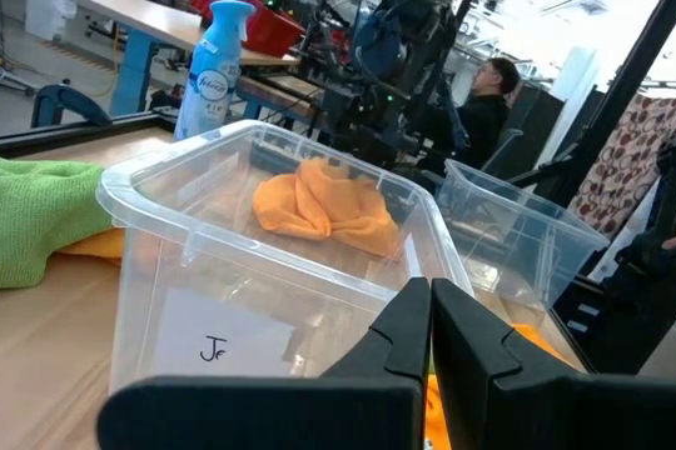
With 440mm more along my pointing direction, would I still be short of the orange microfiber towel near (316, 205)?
No
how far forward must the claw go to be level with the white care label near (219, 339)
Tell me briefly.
79mm ahead.
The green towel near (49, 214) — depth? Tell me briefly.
284mm from the camera.
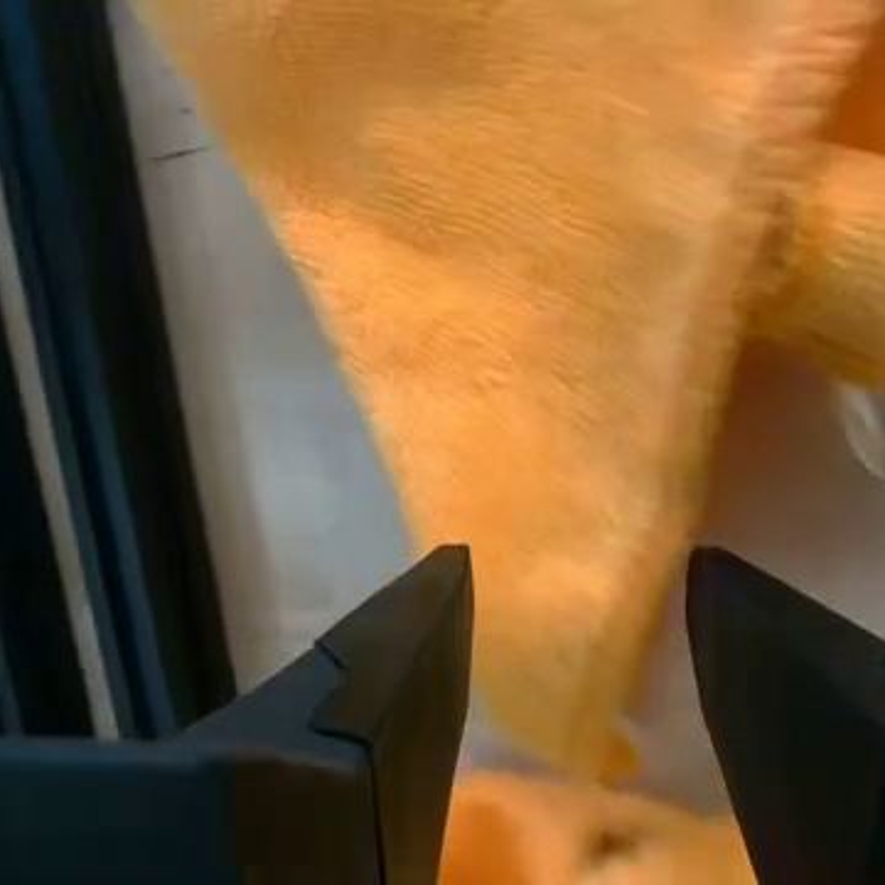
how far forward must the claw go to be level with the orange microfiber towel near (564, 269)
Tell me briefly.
17mm ahead.
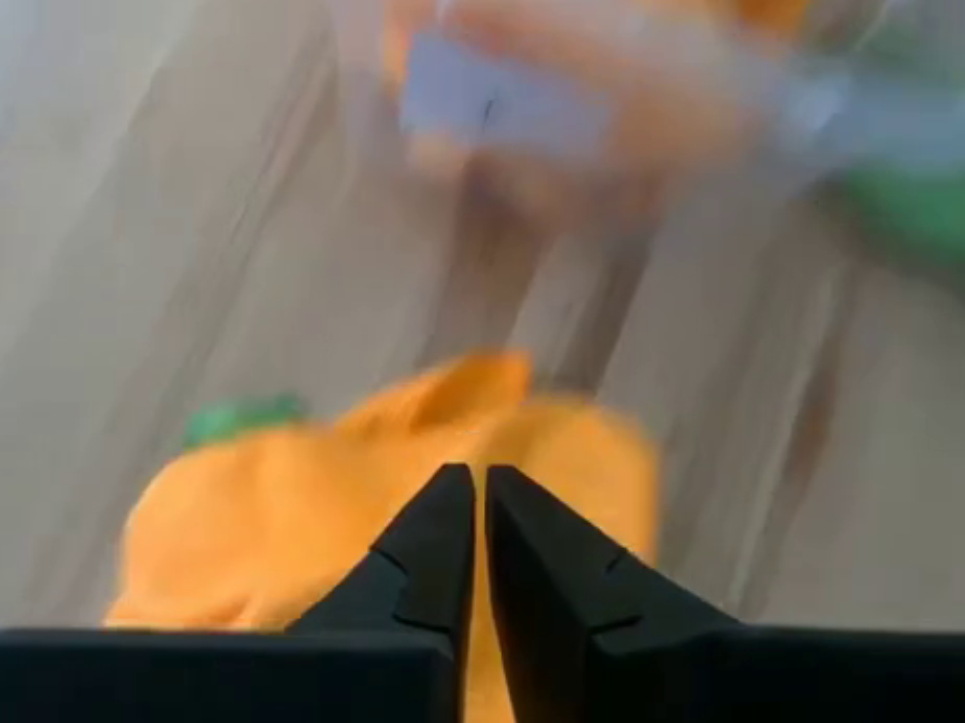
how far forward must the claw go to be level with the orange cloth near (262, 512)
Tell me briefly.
96mm ahead.
